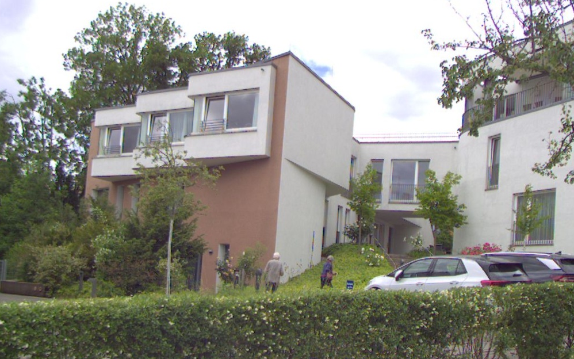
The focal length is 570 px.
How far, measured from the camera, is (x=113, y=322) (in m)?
3.88

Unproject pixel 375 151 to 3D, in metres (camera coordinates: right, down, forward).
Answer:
(5.42, -1.59, 35.83)

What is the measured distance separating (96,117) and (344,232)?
51.8 feet

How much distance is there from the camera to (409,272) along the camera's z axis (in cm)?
1375

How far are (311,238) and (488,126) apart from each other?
10597 mm

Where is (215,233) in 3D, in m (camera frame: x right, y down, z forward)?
(-3.12, 2.25, 24.47)

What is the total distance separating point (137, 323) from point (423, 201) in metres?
27.4

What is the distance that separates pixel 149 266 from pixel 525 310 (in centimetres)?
1424

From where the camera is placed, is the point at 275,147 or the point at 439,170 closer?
the point at 275,147

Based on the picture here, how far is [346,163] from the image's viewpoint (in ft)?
95.8

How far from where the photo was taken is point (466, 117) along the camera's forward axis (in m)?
8.94

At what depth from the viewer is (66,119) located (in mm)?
40483

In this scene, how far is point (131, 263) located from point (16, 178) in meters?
21.0

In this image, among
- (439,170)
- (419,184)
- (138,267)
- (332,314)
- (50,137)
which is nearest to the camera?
(332,314)

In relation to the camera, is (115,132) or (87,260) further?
(115,132)

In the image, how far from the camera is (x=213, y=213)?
24722mm

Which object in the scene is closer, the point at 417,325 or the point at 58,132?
the point at 417,325

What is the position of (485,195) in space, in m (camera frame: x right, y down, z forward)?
(9.72, 0.84, 28.54)

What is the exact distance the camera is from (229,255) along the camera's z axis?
2360 cm

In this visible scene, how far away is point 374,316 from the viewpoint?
17.8 feet

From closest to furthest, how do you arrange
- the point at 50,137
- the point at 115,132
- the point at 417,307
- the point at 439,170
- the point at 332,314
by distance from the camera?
the point at 332,314
the point at 417,307
the point at 115,132
the point at 439,170
the point at 50,137

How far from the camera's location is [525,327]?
658cm

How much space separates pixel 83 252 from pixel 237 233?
20.4 feet
